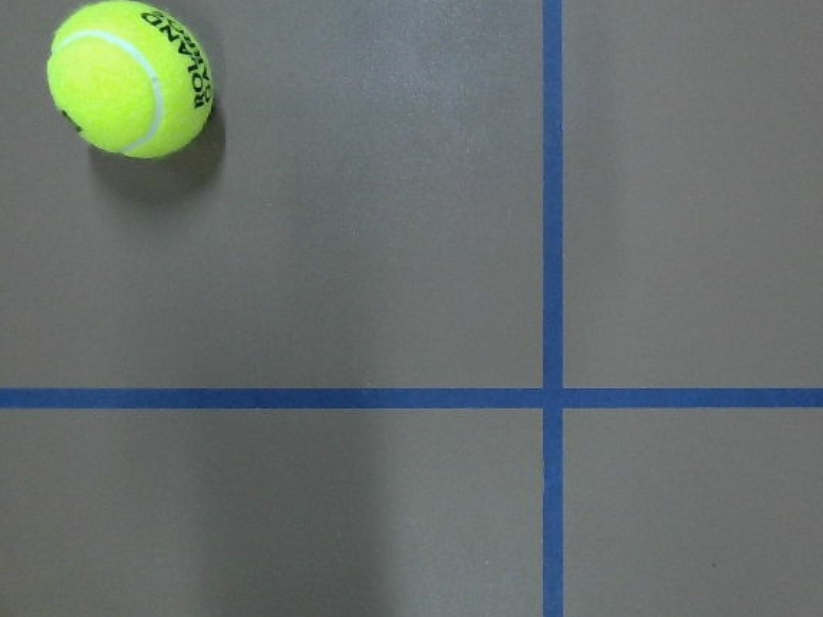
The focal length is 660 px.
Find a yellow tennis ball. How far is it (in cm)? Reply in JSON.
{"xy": [128, 71], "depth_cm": 27.7}
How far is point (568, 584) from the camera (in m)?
0.335
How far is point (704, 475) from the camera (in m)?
0.340
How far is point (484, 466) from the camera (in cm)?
33.6
